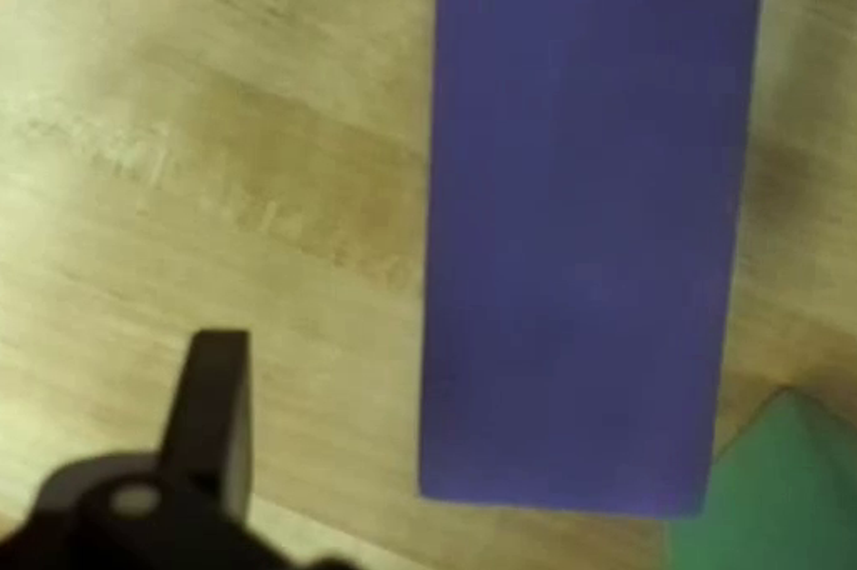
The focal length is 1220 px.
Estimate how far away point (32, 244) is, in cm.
23.7
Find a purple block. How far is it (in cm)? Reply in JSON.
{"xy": [587, 209], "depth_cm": 14.5}
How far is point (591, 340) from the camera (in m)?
0.15
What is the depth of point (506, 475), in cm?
15.6
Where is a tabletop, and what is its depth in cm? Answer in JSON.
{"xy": [212, 24], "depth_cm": 22.1}
